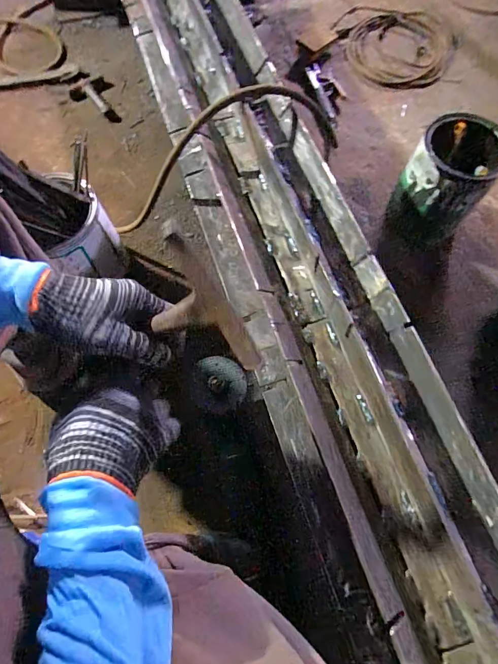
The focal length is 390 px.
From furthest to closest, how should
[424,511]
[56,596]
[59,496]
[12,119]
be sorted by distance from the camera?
[12,119], [424,511], [59,496], [56,596]

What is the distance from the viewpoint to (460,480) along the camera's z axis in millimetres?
429

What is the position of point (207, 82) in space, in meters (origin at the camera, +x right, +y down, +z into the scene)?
(-0.073, -0.433, 0.682)

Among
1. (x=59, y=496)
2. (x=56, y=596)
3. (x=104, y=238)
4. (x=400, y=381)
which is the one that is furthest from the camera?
(x=104, y=238)

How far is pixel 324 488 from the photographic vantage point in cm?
49.6

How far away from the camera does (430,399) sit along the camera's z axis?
18.09 inches

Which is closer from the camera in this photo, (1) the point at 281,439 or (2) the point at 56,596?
(2) the point at 56,596

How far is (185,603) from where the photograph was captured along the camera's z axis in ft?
1.076

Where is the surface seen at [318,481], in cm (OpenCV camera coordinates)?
(8.8, 19.3, 49.6)

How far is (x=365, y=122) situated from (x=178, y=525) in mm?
1045

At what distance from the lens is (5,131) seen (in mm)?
1038

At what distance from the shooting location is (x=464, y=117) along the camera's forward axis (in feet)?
2.468

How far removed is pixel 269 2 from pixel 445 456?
138.9 centimetres

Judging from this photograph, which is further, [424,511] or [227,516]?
[227,516]

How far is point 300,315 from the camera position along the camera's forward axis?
1.729 feet

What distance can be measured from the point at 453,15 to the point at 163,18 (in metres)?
0.922

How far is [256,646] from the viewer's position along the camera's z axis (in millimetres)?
294

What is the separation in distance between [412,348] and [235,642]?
1.153ft

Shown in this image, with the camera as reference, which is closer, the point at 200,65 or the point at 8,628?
the point at 8,628

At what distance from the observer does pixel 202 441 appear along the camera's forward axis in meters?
0.669

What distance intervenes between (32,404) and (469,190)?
2.995 feet

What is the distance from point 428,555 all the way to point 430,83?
1190 mm

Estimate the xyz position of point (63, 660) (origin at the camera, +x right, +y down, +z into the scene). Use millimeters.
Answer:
(-111, 196, 225)
